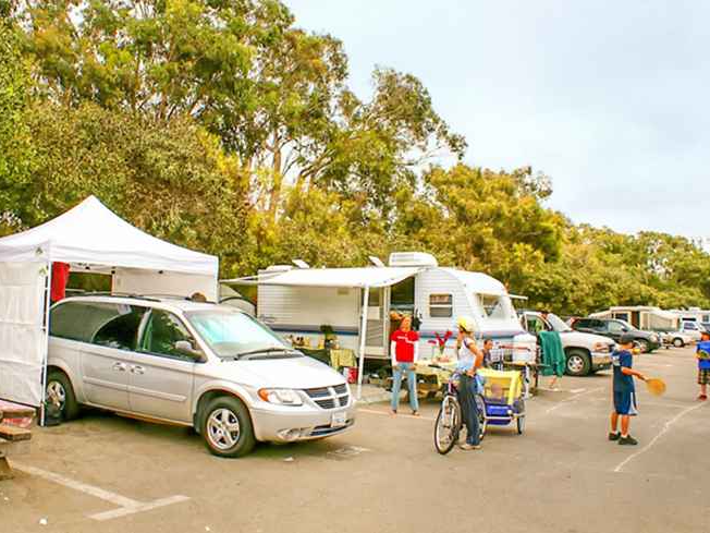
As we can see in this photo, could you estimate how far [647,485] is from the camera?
298 inches

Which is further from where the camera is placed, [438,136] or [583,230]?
[583,230]

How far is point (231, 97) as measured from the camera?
28.9 meters

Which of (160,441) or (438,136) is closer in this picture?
(160,441)

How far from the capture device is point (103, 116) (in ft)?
60.0

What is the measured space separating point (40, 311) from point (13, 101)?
3510 mm

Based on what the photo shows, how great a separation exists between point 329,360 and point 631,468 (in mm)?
8380

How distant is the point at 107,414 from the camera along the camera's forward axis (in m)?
10.3

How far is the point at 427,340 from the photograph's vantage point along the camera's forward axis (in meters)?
15.5

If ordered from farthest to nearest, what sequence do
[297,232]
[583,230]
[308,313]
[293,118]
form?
1. [583,230]
2. [293,118]
3. [297,232]
4. [308,313]

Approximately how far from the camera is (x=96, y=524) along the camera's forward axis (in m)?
5.63

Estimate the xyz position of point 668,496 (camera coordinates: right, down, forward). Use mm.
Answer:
(2985, 2192, 7147)

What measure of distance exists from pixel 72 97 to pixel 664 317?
1380 inches

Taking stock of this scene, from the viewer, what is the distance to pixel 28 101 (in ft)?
44.9

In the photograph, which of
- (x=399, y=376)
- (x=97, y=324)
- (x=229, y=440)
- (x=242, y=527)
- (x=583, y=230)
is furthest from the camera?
(x=583, y=230)

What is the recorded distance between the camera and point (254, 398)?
8.07m

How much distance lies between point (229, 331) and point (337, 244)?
15.7 m

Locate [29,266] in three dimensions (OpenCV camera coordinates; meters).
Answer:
(-4.40, 0.00, 9.93)

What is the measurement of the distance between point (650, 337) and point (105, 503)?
3087cm

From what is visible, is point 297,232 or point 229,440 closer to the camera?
point 229,440

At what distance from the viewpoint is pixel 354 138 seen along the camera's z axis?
34384 millimetres

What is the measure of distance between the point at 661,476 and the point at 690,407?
7.19m

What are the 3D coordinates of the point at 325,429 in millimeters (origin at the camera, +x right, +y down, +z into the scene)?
(-340, 1846, 8377)
